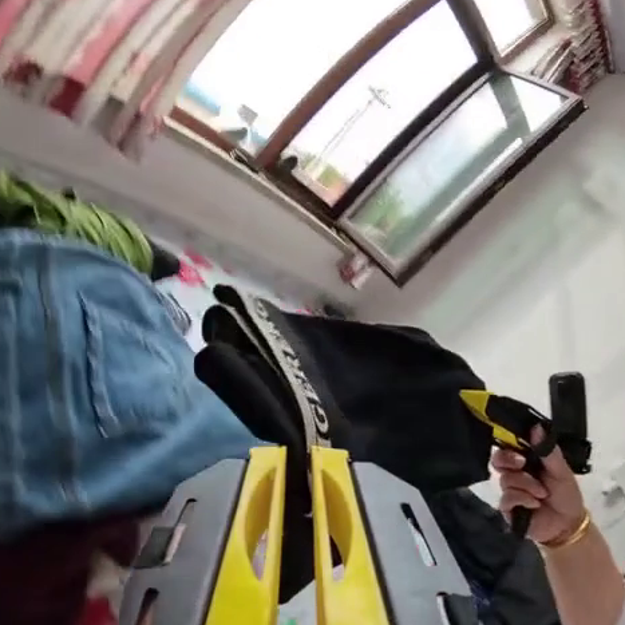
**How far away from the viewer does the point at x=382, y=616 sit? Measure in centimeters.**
5.6 cm, roughly.

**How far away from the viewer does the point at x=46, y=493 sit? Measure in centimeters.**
20.9 cm, roughly.

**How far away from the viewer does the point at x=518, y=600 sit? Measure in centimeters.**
80.0 cm, roughly.

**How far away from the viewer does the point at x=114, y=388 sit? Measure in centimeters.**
30.4 cm, roughly.

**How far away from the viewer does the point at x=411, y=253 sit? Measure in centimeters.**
199.4 cm, roughly.

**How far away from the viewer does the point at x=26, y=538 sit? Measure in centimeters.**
20.1 cm, roughly.

